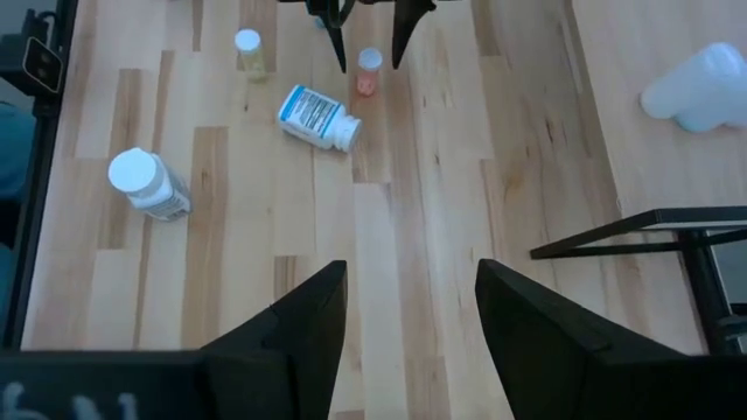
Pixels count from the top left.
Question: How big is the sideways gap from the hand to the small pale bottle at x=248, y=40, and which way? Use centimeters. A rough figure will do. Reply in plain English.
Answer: Lining my fingers up with the small pale bottle at x=248, y=40 takes a sideways move of 15 cm left.

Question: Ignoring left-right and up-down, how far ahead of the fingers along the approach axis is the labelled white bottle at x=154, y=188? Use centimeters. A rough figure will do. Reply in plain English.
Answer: In the pointing direction, the distance still to close between the jaws and the labelled white bottle at x=154, y=188 is 23 cm.

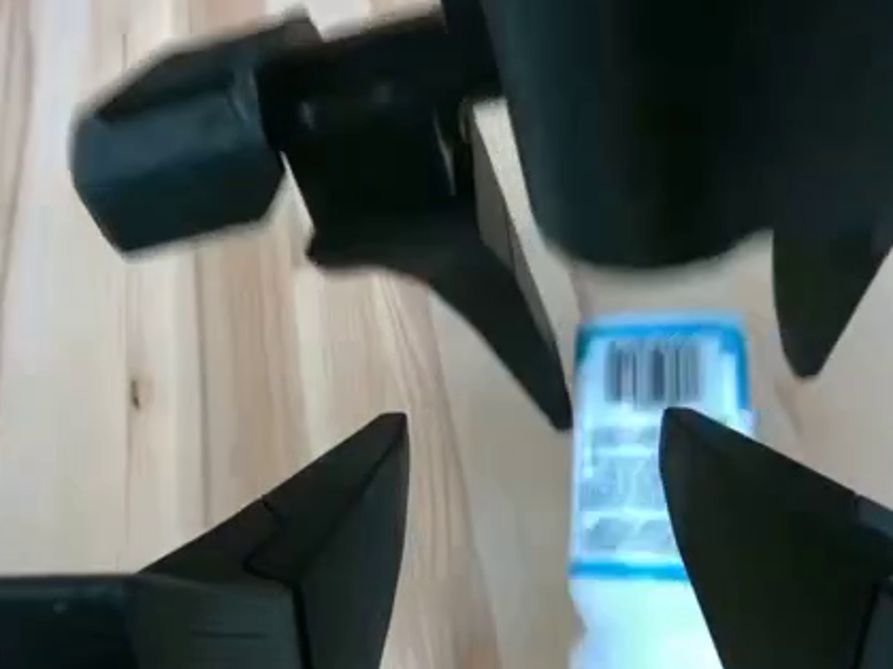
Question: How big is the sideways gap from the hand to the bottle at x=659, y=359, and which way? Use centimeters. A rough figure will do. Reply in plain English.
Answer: Lining my fingers up with the bottle at x=659, y=359 takes a sideways move of 3 cm right.

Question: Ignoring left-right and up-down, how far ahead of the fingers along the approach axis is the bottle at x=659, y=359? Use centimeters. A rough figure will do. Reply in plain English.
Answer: In the pointing direction, the distance still to close between the jaws and the bottle at x=659, y=359 is 4 cm.

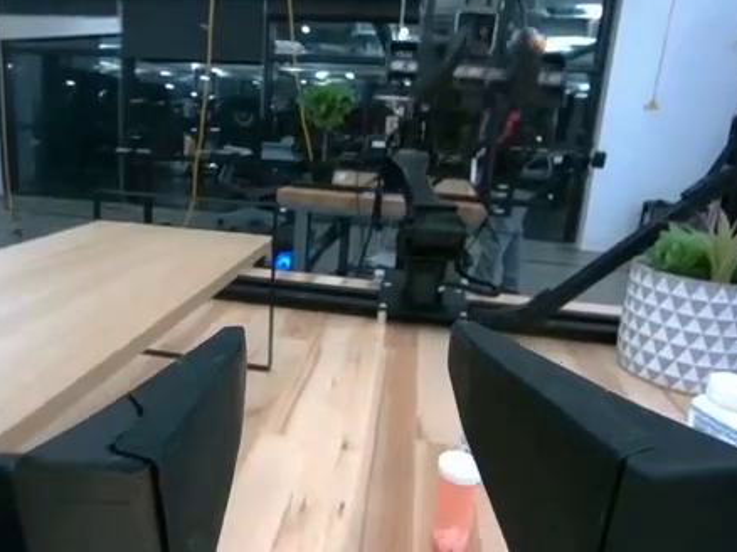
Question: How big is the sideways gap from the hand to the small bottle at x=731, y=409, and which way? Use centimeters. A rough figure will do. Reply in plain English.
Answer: Lining my fingers up with the small bottle at x=731, y=409 takes a sideways move of 32 cm right.

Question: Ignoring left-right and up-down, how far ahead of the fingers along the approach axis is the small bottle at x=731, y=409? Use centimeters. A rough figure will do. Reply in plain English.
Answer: In the pointing direction, the distance still to close between the jaws and the small bottle at x=731, y=409 is 25 cm.

